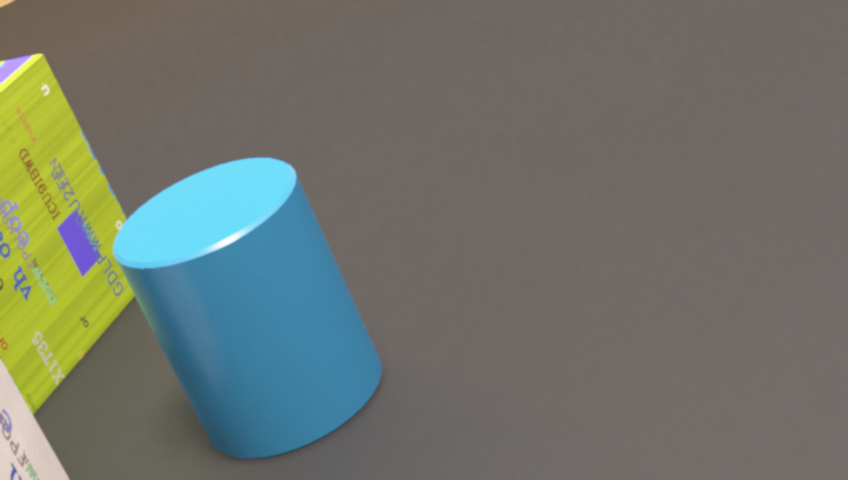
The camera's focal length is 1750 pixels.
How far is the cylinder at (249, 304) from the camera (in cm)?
53.2
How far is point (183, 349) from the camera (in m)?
0.502
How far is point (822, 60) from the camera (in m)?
0.608
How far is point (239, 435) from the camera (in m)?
0.513
